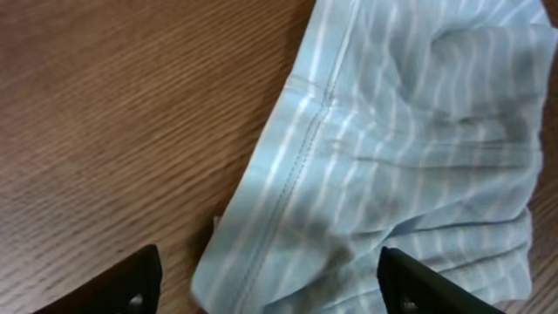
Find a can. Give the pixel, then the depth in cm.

I don't see a can.

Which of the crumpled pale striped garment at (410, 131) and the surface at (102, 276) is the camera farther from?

The crumpled pale striped garment at (410, 131).

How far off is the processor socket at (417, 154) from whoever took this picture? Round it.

I don't see the processor socket anywhere in the frame.

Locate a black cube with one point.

I don't see any black cube in this image.

